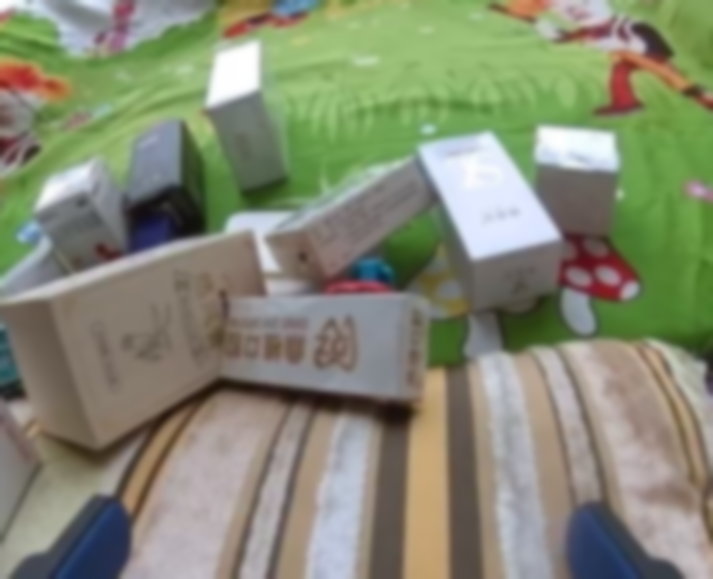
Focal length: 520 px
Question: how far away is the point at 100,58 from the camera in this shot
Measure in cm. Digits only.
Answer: 52.8

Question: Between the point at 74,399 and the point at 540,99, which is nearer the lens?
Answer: point at 74,399

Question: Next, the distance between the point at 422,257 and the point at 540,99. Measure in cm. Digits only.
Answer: 16.4

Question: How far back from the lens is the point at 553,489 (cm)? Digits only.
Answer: 11.6

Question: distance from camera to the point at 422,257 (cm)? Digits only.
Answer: 25.9

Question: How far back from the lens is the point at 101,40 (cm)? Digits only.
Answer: 53.8

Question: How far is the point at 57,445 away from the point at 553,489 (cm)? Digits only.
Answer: 15.9

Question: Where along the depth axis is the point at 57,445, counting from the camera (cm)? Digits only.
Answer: 15.5

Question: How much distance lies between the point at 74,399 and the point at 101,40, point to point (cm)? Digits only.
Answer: 57.2

